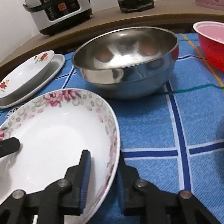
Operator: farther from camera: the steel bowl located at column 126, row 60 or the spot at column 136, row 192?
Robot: The steel bowl located at column 126, row 60
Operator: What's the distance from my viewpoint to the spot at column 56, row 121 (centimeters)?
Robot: 17.4cm
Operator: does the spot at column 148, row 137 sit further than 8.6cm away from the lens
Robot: Yes
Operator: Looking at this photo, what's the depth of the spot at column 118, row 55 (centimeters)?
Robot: 20.5cm
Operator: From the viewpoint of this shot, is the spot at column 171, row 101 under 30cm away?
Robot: Yes
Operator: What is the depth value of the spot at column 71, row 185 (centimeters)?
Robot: 7.5cm
